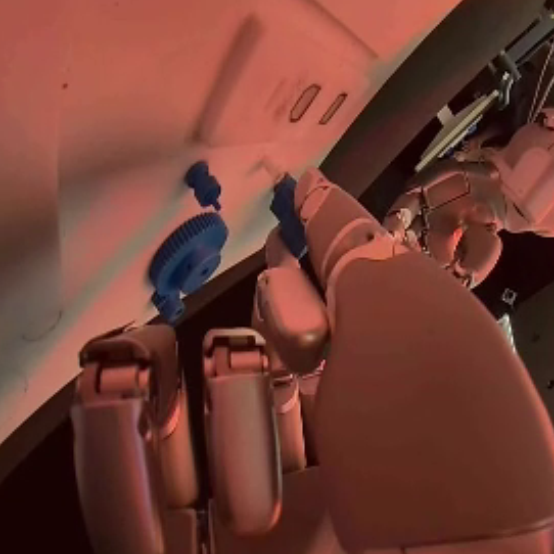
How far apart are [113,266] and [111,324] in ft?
0.19

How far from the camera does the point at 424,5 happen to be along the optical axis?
133 mm

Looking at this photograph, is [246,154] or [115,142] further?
[246,154]

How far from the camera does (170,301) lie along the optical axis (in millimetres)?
211

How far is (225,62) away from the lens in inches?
3.86

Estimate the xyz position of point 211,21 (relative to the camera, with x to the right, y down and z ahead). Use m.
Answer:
(-0.025, -0.067, 0.079)

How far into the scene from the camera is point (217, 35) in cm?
8.6

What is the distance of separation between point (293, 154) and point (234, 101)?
0.11m

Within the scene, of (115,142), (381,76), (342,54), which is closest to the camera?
(115,142)

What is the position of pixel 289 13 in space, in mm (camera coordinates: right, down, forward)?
(0, -84, 94)

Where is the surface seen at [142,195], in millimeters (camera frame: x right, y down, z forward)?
(-64, -30, 123)

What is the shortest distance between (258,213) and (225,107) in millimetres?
153

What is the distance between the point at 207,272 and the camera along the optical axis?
0.672 ft

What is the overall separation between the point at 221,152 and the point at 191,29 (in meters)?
0.07

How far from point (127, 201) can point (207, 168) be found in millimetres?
43

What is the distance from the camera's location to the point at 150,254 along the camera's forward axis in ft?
0.55

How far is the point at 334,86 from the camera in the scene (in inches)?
5.97

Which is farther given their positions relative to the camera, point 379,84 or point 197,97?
point 379,84

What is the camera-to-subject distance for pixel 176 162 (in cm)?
12.5

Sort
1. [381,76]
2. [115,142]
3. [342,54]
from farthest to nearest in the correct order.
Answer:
1. [381,76]
2. [342,54]
3. [115,142]

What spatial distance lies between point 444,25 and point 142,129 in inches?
9.72

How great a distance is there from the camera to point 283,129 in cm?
15.7

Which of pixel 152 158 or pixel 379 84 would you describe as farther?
pixel 379 84
